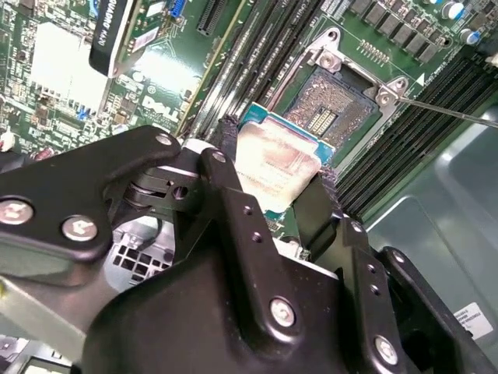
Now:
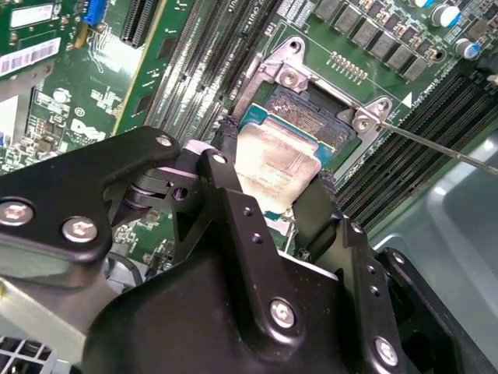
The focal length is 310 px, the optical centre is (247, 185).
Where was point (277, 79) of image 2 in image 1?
[317, 62]
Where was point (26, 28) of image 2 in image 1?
[150, 18]
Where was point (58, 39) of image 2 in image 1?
[157, 28]
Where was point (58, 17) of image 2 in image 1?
[162, 11]
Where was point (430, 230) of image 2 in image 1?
[438, 188]
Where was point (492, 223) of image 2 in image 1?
[489, 177]
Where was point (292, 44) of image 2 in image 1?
[330, 34]
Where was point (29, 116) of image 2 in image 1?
[109, 93]
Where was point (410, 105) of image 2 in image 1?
[423, 83]
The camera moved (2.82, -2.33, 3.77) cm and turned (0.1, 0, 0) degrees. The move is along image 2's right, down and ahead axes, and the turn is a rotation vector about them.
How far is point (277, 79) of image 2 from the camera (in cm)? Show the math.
Match in image 1: (317, 62)
Lens distortion: small
Corrected for the turn = (317, 62) rotated by (-0.1, 0, 0) degrees = (317, 63)
Shift in x = 317 - 277 = 40 px
Pixels from centre = 317 - 247 = 70 px
Depth = (focal length × move right - pixels from centre × move ahead) / shift = (310 × 2.82 - 70 × 3.77) / 40 = (874.2 - 263.9) / 40 = 610.3 / 40 = 15.3 cm
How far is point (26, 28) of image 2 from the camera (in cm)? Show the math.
Match in image 1: (150, 18)
Lens distortion: small
Corrected for the turn = (150, 18) rotated by (-0.1, 0, 0) degrees = (150, 19)
Shift in x = 150 - 26 = 124 px
Pixels from centre = 150 - 247 = -97 px
Depth = (focal length × move right - pixels from centre × move ahead) / shift = (310 × 2.82 - (-97) × 3.77) / 124 = (874.2 - (-365.69)) / 124 = 1239.89 / 124 = 10.0 cm
